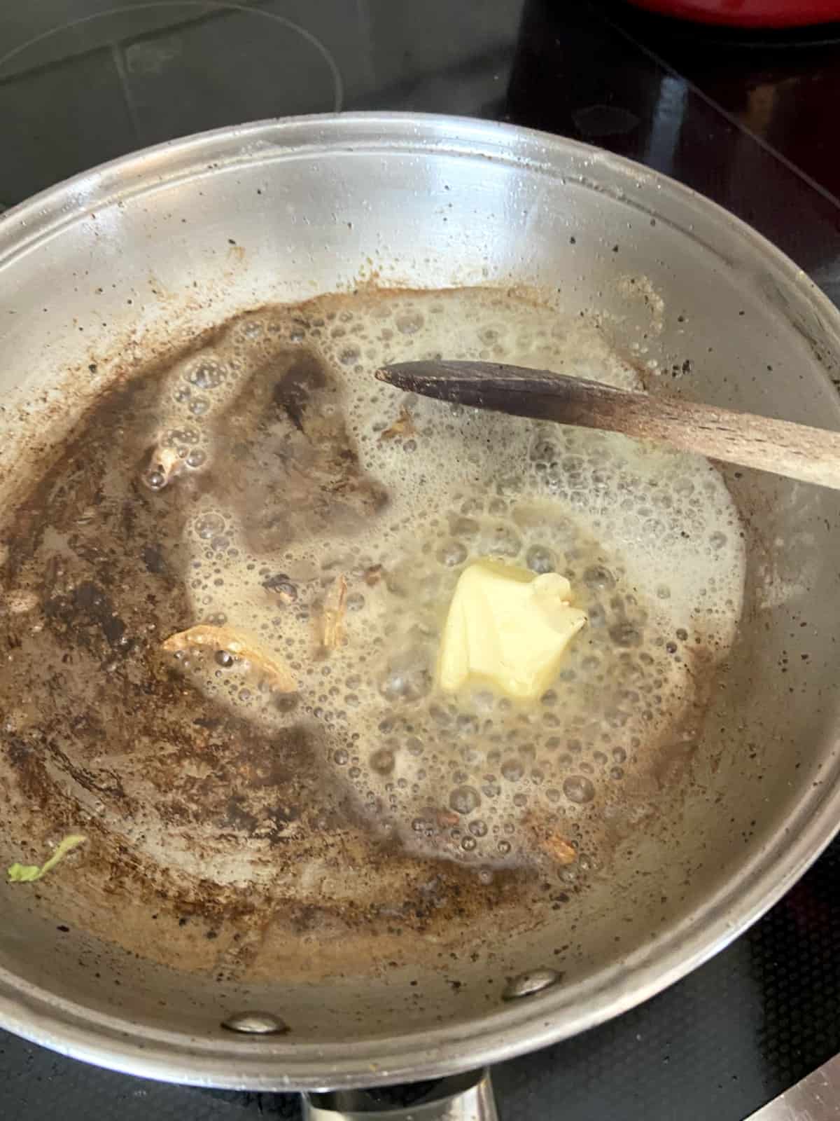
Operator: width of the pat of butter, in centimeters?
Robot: 4
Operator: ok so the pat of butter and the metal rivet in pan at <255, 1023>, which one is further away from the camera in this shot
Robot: pat of butter
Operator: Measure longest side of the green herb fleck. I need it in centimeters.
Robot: 2
